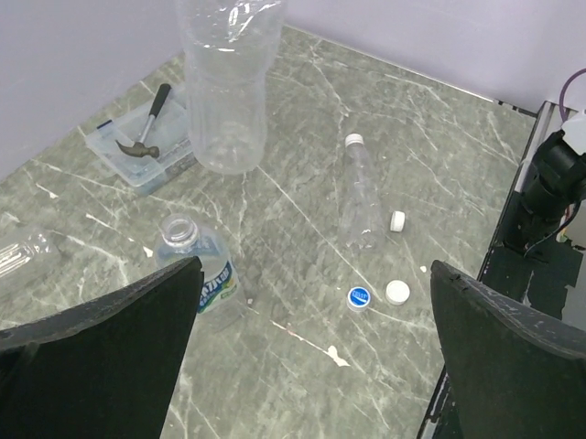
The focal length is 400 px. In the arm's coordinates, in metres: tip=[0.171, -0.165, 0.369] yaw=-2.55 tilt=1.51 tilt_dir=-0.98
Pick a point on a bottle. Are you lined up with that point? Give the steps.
Bottle: at (363, 228)
Spot straight below the gripper: (310, 425)
Error right in the image ≈ 0.068 m
Error up in the image ≈ 0.269 m
Image right, in the arm's axes = (cos(yaw), sin(yaw)) = (cos(-2.55), sin(-2.55)) = (-0.830, -0.558)
Image up, in the arm's axes = (-sin(yaw), cos(yaw)) = (0.558, -0.830)
Move = error right · image right + error up · image up = 0.068 · (-0.830, -0.558) + 0.269 · (0.558, -0.830) = (0.094, -0.261) m
Goal = tip + move = (0.171, -0.165) + (0.094, -0.261) = (0.265, -0.426) m
Length of the move = √(0.094² + (-0.261)²) = 0.277 m
Lined up (within 0.02 m)? 0.277 ≥ 0.02, so no
